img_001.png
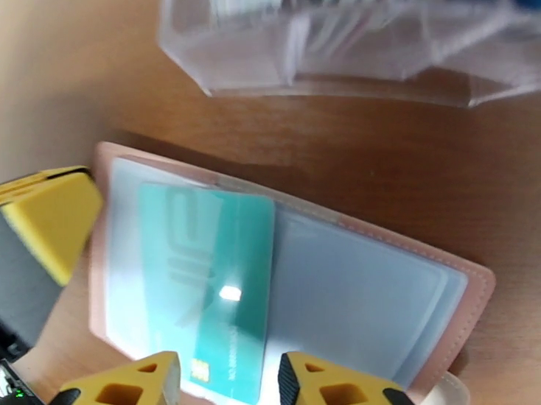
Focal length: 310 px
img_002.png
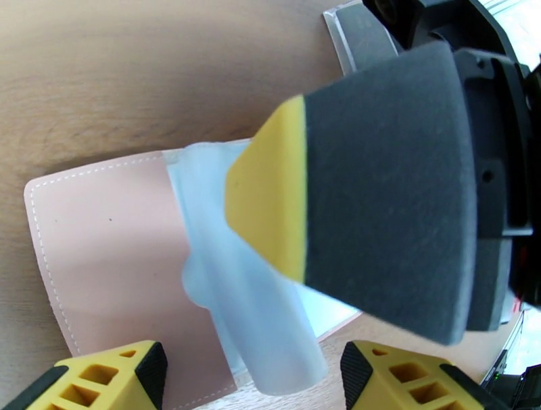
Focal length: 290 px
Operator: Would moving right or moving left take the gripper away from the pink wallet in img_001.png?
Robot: left
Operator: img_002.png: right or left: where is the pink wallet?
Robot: left
